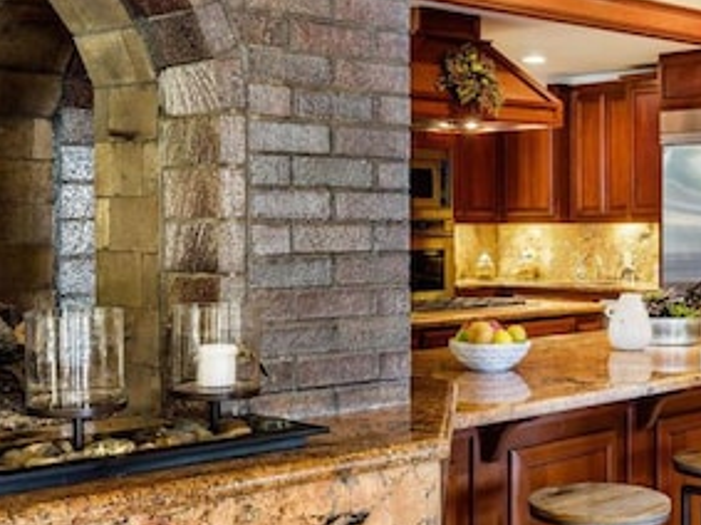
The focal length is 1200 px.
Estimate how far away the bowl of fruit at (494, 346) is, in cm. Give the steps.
Edges: (449, 342), (530, 350)
Physical size: about 26.6 cm
Size in pixels = sqrt((530 - 449)^2 + (350 - 342)^2) = 81 px
Depth = focal length * physical size / size in pixels = 1200 * 26.6 / 81 = 394.1 cm
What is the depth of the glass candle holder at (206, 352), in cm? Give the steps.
Edges: (209, 301), (210, 393)
Physical size: about 18.3 cm
Size in pixels = sqrt((210 - 209)^2 + (393 - 301)^2) = 92 px
Depth = focal length * physical size / size in pixels = 1200 * 18.3 / 92 = 238.7 cm
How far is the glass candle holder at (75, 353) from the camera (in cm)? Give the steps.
Edges: (75, 303), (75, 415)
Physical size: about 20.3 cm
Size in pixels = 415 - 303 = 112 px
Depth = focal length * physical size / size in pixels = 1200 * 20.3 / 112 = 217.5 cm
